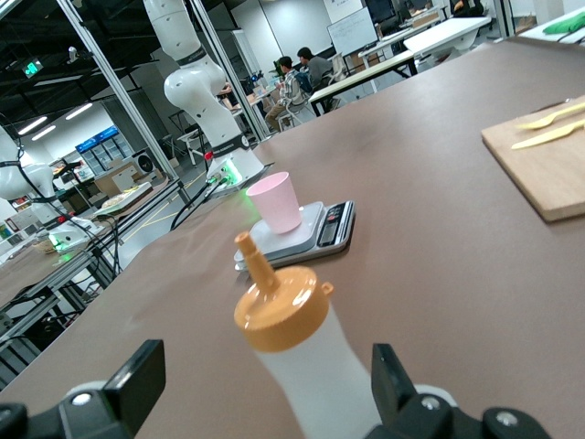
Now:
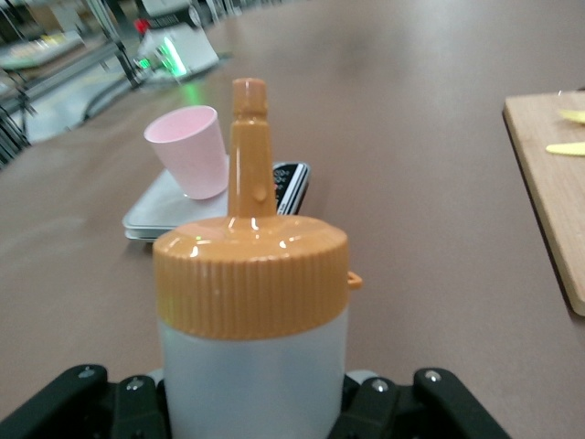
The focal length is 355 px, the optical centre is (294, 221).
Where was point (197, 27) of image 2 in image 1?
[248, 148]
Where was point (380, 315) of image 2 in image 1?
[423, 258]
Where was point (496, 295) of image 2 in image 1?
[496, 228]
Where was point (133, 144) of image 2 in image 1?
[219, 229]
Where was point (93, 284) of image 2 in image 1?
[220, 303]
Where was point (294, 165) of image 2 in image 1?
[343, 203]
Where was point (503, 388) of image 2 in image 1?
[509, 266]
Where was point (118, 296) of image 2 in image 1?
hidden
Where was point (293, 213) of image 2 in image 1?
[350, 226]
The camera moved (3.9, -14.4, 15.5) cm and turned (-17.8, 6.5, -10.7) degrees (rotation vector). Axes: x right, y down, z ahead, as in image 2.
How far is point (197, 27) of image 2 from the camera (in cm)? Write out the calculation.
Same point in image 1: (248, 148)
Lens distortion: small
Without the rotation = (248, 148) rotated by (17.8, -6.5, 10.7) degrees = (225, 5)
Shift in x = 225 − 197 = 28 px
Pixels from centre = 225 − 294 = -69 px
Depth = (focal length × move right − pixels from centre × move ahead) / shift = (355 × 3.9 − (-69) × 15.5) / 28 = (1384.5 − (-1069.5)) / 28 = 2454 / 28 = 87.6 cm
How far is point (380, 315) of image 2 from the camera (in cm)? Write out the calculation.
Same point in image 1: (423, 258)
Lens distortion: small
Without the rotation = (423, 258) rotated by (17.8, -6.5, 10.7) degrees = (381, 167)
Shift in y = 167 − 315 = -148 px
Pixels from centre = 167 − 221 = -54 px
Depth = (focal length × move down − pixels from centre × move ahead) / shift = (355 × (-14.4) − (-54) × 15.5) / (-148) = (-5112 − (-837)) / (-148) = -4275 / (-148) = 28.9 cm
